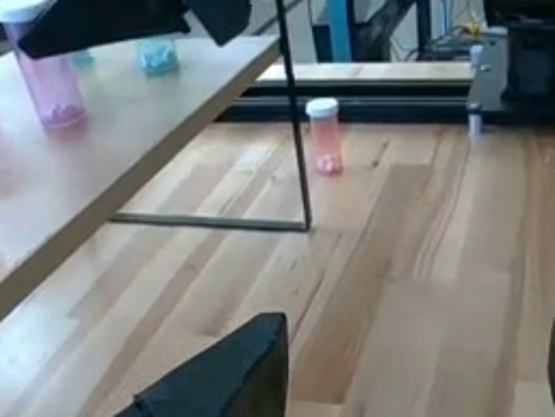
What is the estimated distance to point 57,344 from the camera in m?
0.463

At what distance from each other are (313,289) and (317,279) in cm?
1.2

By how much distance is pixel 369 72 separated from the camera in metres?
0.805

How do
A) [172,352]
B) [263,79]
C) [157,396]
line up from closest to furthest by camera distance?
[157,396] → [172,352] → [263,79]

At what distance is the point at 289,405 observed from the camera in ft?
1.244

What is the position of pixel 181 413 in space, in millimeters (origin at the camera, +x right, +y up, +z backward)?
(-10, -21, -72)

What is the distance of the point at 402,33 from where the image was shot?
2.642 meters

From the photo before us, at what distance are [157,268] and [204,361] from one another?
44.4cm

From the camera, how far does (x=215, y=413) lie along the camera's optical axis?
7.1 cm

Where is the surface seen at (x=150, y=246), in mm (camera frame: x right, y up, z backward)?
(-95, -29, -554)

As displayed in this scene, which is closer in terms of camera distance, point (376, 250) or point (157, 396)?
point (157, 396)

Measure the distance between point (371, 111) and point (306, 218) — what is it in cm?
20.6

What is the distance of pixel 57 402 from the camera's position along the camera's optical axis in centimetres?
41.4

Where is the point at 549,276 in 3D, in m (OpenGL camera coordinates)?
(0.176, -0.044, -0.436)

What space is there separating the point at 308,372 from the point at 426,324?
0.254 ft

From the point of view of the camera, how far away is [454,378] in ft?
1.221

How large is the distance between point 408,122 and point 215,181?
199 millimetres

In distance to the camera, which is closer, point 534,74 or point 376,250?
point 376,250

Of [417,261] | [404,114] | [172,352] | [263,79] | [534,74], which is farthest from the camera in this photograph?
[263,79]

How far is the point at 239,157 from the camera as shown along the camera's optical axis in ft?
2.210

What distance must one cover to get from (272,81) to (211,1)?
1.646 feet

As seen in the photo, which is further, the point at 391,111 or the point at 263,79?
the point at 263,79

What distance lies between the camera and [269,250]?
52.0 centimetres
